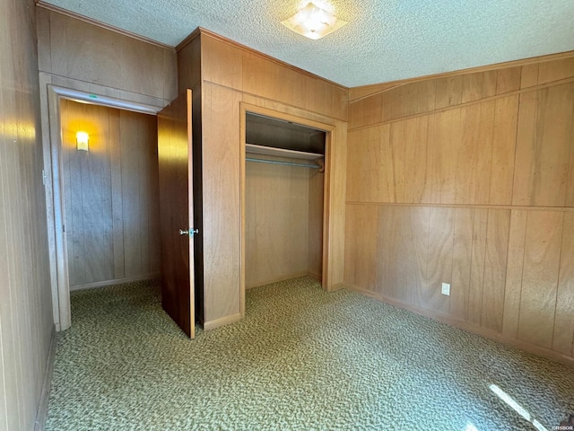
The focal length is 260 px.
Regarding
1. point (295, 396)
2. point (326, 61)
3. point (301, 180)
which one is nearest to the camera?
point (295, 396)

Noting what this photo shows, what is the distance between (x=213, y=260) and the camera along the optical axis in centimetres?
245

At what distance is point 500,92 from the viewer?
2.32m

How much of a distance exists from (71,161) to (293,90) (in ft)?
9.46

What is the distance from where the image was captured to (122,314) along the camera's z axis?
270 cm

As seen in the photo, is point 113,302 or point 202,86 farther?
point 113,302

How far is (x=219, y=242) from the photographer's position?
2486 millimetres

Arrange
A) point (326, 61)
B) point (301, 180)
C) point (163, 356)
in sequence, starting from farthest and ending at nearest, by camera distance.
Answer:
1. point (301, 180)
2. point (326, 61)
3. point (163, 356)

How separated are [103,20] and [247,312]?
297 centimetres

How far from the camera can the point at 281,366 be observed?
1.95 metres

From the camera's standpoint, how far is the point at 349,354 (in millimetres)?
2121

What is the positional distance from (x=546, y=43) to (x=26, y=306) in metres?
3.69

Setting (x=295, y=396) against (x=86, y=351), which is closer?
(x=295, y=396)

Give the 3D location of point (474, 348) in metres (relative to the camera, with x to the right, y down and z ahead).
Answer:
(1.60, 1.13, 2.24)

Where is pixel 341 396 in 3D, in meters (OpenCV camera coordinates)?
(0.35, 1.15, 1.68)

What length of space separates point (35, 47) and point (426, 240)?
12.5ft

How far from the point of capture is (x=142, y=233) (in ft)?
12.5

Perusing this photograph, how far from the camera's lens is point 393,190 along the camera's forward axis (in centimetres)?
306

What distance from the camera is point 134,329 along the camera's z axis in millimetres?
2402

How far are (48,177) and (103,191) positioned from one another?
139 cm

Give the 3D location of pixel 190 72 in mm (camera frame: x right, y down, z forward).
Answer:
(-905, -1343, 2469)

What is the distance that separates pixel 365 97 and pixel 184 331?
329cm
